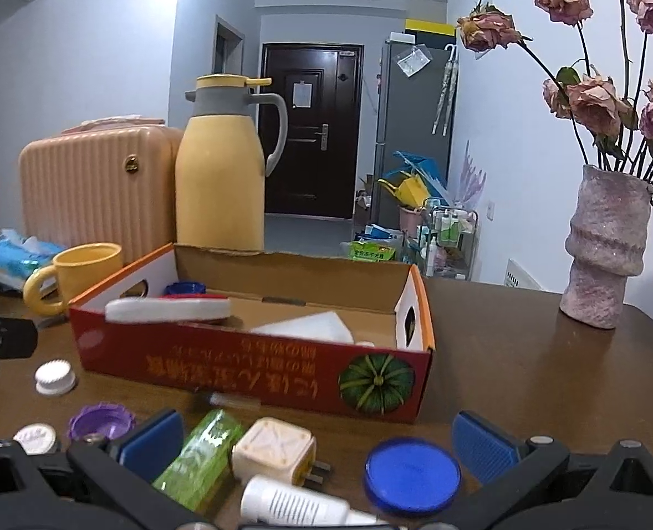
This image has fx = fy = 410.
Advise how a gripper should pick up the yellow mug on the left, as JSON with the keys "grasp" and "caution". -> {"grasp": "Close the jaws around the handle or across the rim, then lift straight up.", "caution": "Keep it upright in case there is liquid inside, and avoid bumping the box next to it."}
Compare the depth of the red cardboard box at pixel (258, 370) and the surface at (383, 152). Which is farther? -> The surface at (383, 152) is more distant.
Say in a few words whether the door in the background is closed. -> Yes, it's closed.
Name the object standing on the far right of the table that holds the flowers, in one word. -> Vase
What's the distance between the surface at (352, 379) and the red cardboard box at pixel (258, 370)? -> Somewhere around 3.0 inches.
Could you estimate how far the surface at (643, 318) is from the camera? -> Approximately 23.7 inches.
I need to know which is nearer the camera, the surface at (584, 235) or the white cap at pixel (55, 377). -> It looks like the white cap at pixel (55, 377) is nearer.
